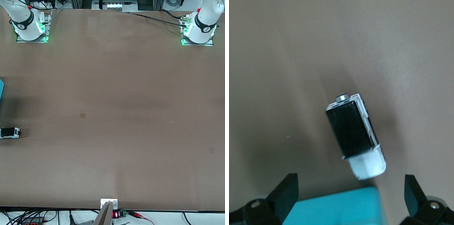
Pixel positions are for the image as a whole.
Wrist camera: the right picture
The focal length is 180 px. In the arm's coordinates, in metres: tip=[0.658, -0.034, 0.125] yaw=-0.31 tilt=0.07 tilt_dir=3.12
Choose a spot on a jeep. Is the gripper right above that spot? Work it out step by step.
Jeep: at (355, 136)
Going straight down, the gripper lands at: (359, 152)
Gap right in the picture: about -0.005 m
Gap up in the picture: about 0.023 m
Picture right, in the arm's axes = (cos(yaw), sin(yaw)) = (cos(-0.31), sin(-0.31)) = (0.952, -0.305)
Picture up, in the arm's axes = (-sin(yaw), cos(yaw)) = (0.305, 0.952)
Move = gap right * picture right + gap up * picture up = -0.005 * (0.952, -0.305) + 0.023 * (0.305, 0.952) = (0.002, 0.023) m
Target = tip + move = (0.658, -0.034) + (0.002, 0.023) = (0.660, -0.011) m
Distance to move = sqrt(0.002^2 + 0.023^2) = 0.023 m
Lined up (within 0.02 m)? 0.023 >= 0.02, so no
